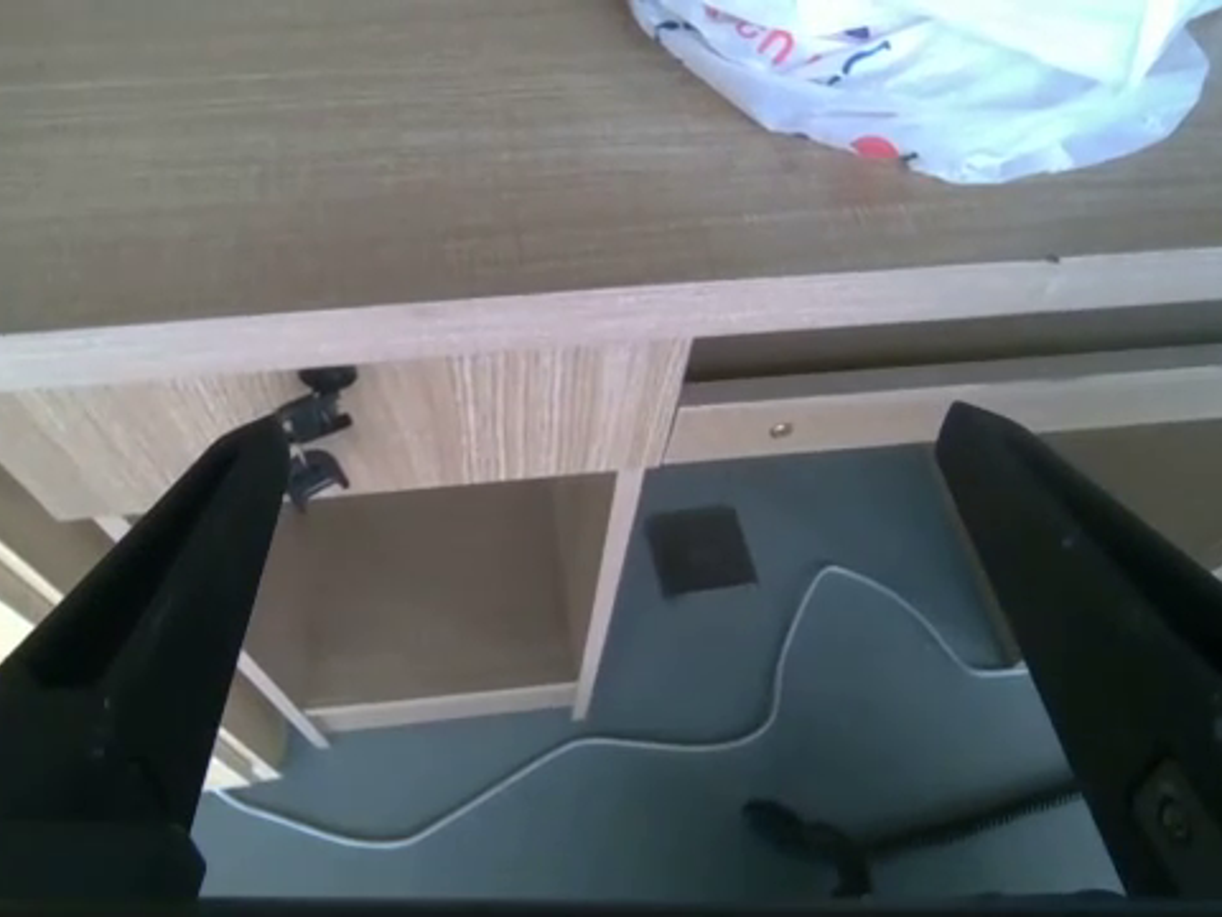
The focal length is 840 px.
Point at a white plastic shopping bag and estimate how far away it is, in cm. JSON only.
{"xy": [930, 85], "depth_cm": 27.7}
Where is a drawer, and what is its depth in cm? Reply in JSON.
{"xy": [484, 419], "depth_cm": 37.8}
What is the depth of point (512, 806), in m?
0.899
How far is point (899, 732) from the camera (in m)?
0.950
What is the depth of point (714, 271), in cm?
28.1
